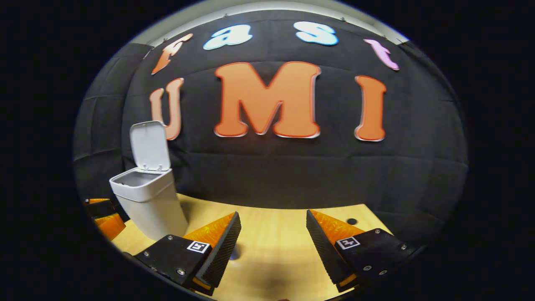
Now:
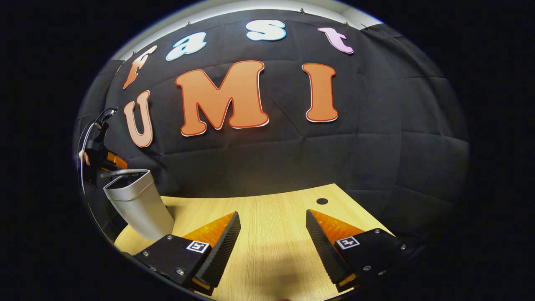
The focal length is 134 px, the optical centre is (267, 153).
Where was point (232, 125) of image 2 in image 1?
[277, 132]
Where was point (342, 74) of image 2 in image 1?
[391, 92]
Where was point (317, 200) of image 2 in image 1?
[347, 220]
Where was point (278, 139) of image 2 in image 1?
[323, 154]
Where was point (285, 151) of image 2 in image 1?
[328, 167]
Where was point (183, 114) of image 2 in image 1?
[220, 111]
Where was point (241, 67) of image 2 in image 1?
[294, 68]
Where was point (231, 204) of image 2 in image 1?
[256, 214]
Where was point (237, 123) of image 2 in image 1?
[284, 130]
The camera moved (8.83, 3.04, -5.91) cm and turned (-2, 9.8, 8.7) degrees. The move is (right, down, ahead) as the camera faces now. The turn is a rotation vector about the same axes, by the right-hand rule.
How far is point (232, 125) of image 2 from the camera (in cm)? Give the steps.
In image 1: (277, 132)
Lens distortion: too large to triangulate
Depth ~ 55.6 cm
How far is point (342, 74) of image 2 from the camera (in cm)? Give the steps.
In image 1: (391, 92)
Lens distortion: too large to triangulate
Depth ~ 53.1 cm
